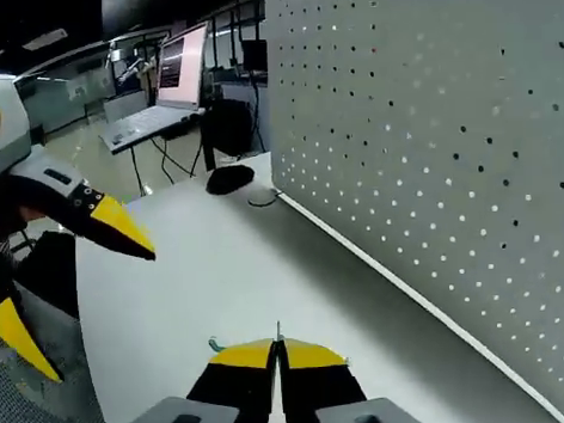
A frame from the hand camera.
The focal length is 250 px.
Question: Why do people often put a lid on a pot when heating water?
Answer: A lid keeps the heat in, so the water boils sooner.

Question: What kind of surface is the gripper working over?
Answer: It is over a smooth white tabletop.

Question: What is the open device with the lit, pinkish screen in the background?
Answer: A laptop

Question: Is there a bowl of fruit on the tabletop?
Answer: No, there is no bowl of fruit on the tabletop.

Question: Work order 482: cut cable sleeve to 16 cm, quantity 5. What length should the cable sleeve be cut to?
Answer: The cable sleeve should be cut to 16 cm.

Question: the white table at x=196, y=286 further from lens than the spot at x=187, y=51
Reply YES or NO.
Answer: NO

